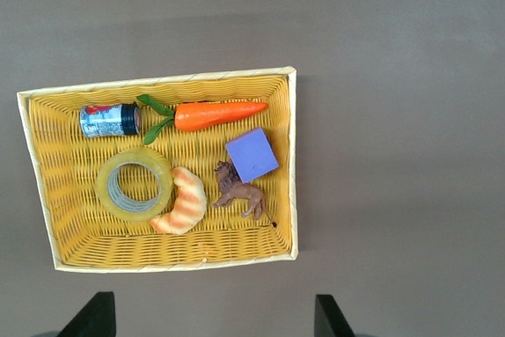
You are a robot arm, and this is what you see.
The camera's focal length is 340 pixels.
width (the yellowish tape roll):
12 cm
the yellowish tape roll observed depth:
54 cm
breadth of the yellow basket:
38 cm
